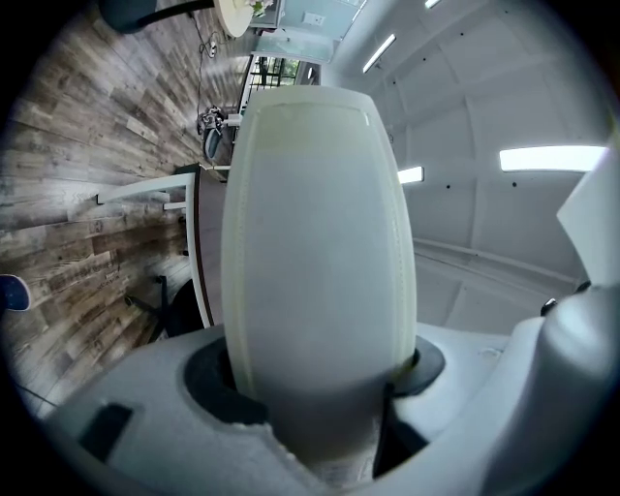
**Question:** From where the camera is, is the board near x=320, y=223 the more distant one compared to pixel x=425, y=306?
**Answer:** No.

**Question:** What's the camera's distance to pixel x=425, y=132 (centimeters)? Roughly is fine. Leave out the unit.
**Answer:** 208

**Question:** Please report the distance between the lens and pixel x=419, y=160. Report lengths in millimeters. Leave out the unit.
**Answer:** 2338

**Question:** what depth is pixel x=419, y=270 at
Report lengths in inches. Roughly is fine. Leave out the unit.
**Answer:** 95

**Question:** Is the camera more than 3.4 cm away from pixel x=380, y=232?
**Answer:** Yes.

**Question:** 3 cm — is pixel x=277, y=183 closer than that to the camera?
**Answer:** No.

